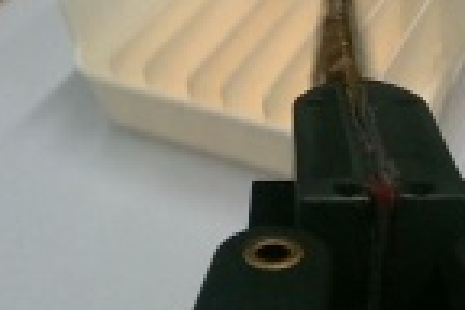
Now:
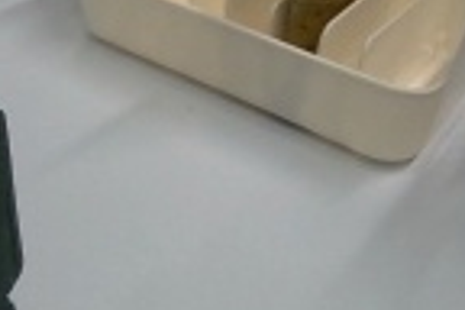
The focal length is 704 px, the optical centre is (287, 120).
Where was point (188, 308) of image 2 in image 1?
out of view
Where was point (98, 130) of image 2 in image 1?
[137, 230]
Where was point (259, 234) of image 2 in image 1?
out of view
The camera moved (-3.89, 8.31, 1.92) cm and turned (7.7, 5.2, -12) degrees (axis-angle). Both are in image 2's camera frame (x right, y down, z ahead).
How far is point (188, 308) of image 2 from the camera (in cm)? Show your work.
Same point in image 1: out of view, so can't triangulate
Depth ≈ 26.5 cm
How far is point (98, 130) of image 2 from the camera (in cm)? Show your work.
Same point in image 1: (137, 230)
Lens distortion: small
Without the rotation = (137, 230) rotated by (-7.7, -5.2, 12) degrees = (33, 290)
Shift in y = 290 − 130 = 160 px
Pixels from centre = 290 − 120 = 170 px
Depth = (focal length × move down − pixels from centre × move ahead) / shift = (704 × 8.31 − 170 × 1.92) / 160 = (5850.24 − 326.4) / 160 = 5523.84 / 160 = 34.5 cm
